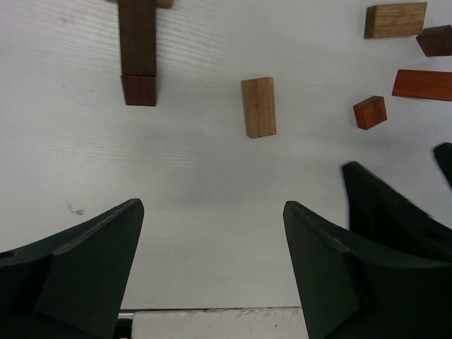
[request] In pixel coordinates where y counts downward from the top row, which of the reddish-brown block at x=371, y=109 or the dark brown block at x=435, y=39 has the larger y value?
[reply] The reddish-brown block
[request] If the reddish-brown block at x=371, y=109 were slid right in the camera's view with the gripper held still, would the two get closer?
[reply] No
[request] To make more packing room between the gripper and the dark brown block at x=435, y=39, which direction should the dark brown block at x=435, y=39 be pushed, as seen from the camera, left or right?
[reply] Right
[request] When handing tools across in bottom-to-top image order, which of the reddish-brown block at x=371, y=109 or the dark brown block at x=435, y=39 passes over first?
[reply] The reddish-brown block
